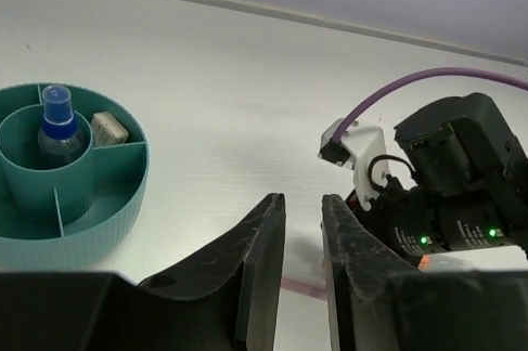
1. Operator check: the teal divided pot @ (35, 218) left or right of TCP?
The teal divided pot @ (35, 218)? left.
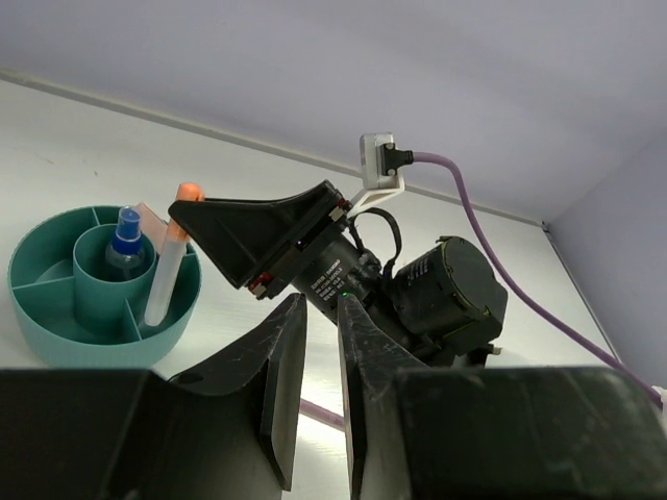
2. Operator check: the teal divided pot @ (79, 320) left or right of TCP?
The teal divided pot @ (79, 320)? left.
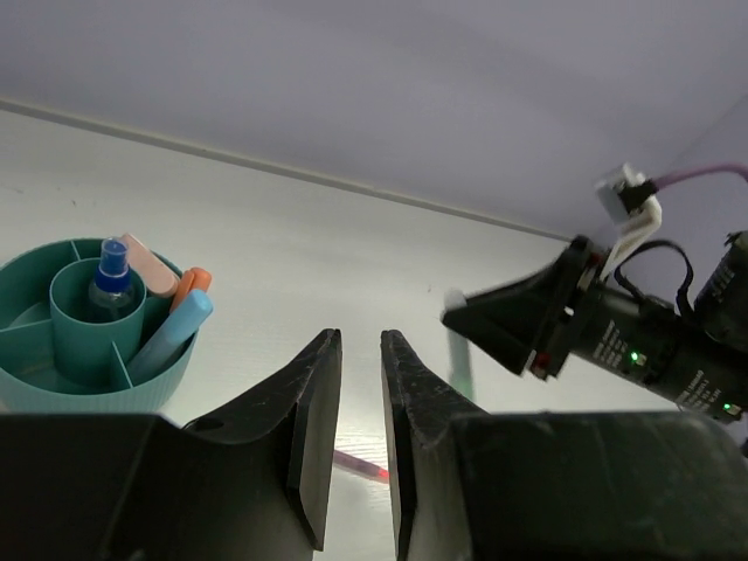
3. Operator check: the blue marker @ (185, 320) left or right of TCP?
The blue marker @ (185, 320)? left.
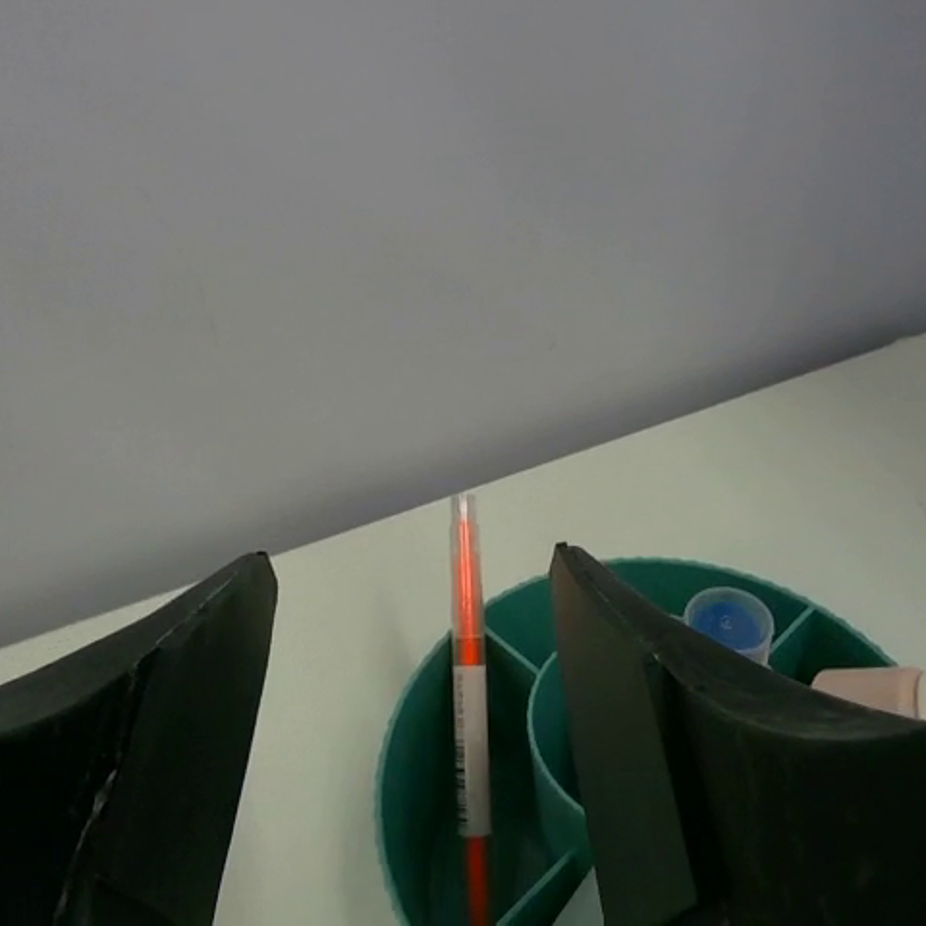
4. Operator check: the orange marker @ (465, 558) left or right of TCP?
The orange marker @ (465, 558)? right.
